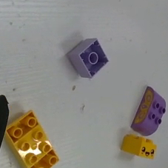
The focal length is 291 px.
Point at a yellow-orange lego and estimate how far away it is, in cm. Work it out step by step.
Position in the image: (32, 145)
Edge pixels: (15, 155), (46, 137)
Size in pixels = sqrt((46 - 15)^2 + (155 - 137)^2) = 36 px
True size ≈ 3.3 cm
Depth = focal length * true size / size in pixels = 291 * 3.3 / 36 = 26.7 cm
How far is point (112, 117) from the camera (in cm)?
36.8
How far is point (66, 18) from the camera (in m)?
0.315
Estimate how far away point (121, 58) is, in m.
0.373
